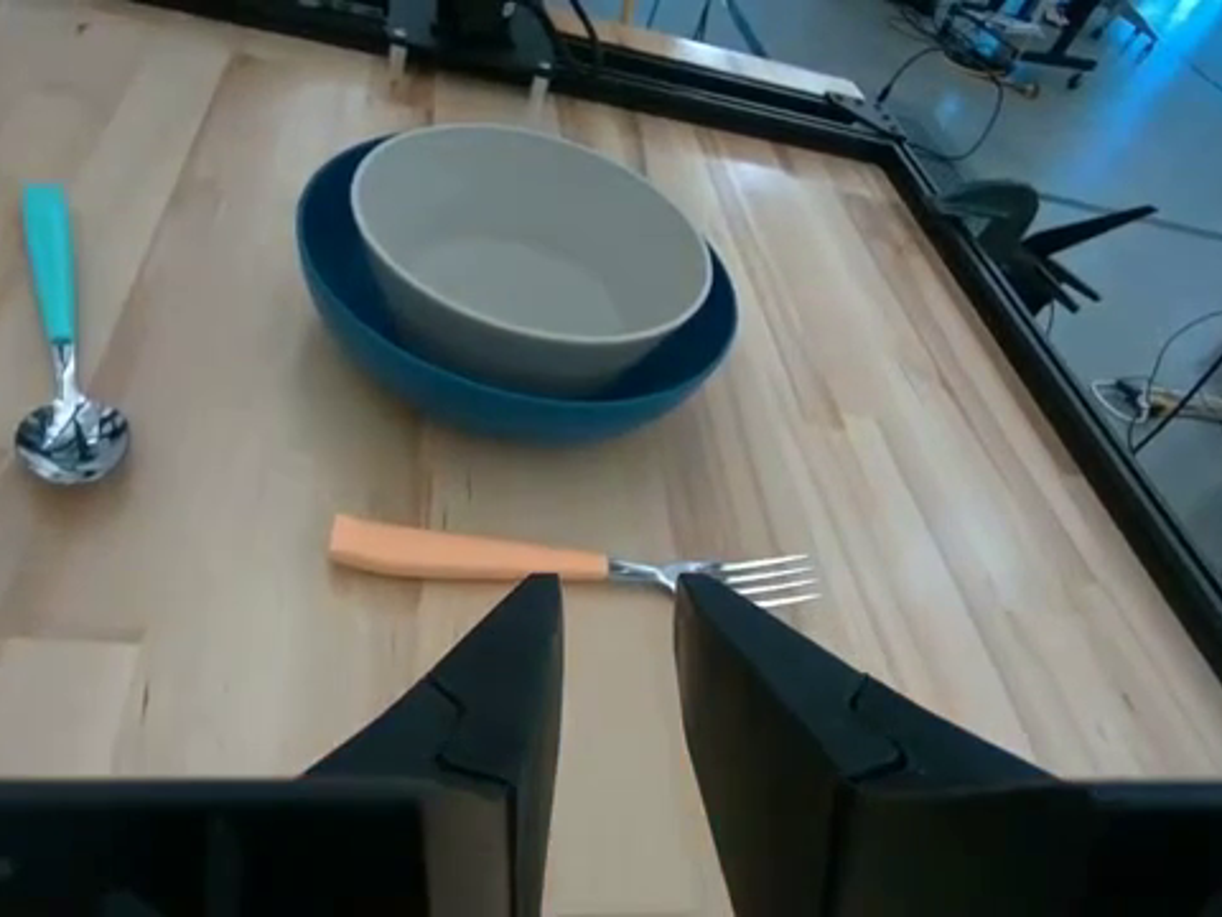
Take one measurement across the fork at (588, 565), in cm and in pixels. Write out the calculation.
Actual size ≈ 21.1 cm
Opposite edges: (329, 542), (813, 585)
Size in pixels = sqrt((813 - 329)^2 + (585 - 542)^2) = 486 px
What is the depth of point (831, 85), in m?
0.797
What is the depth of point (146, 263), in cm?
40.0
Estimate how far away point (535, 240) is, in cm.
45.9
